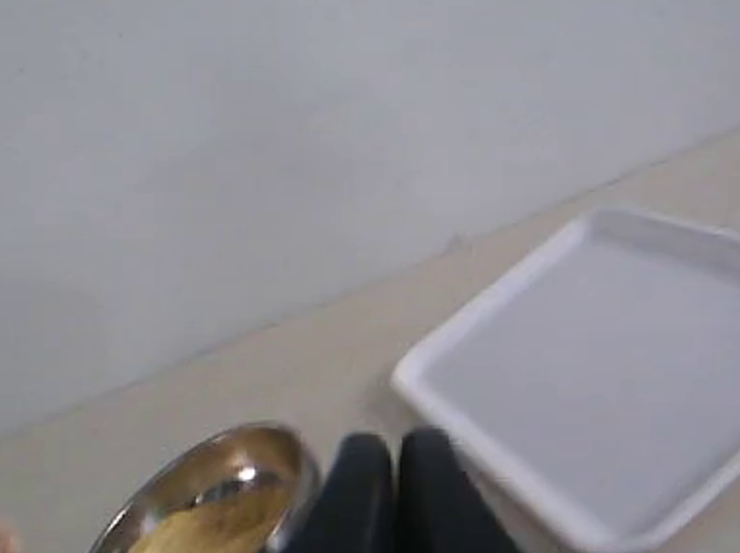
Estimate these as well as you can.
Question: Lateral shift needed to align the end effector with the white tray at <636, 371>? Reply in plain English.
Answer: 12.8 cm to the right to line up with the white tray at <636, 371>.

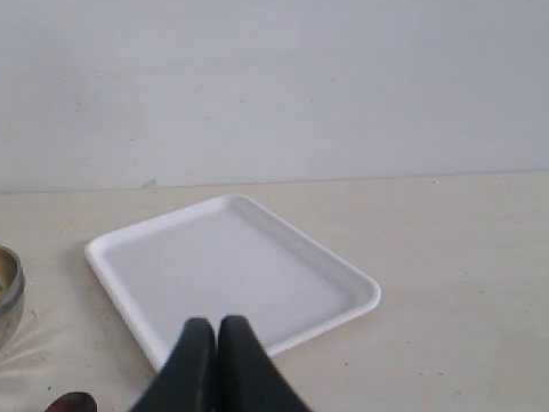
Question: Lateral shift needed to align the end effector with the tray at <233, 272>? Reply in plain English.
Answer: 1.8 cm to the right to line up with the tray at <233, 272>.

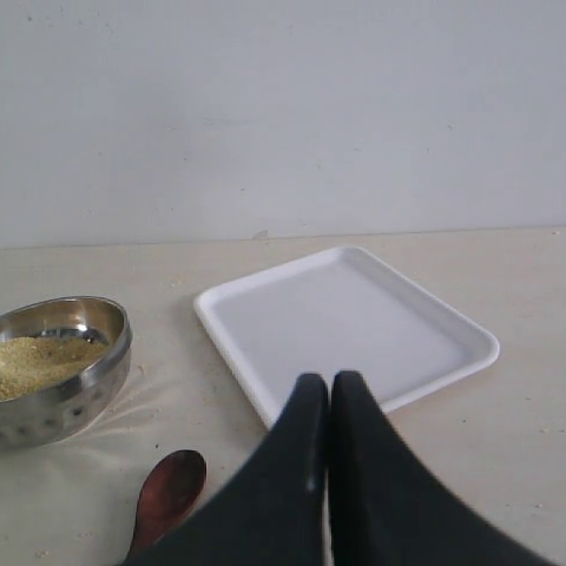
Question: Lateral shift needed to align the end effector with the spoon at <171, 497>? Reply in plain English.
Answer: 9.8 cm to the left to line up with the spoon at <171, 497>.

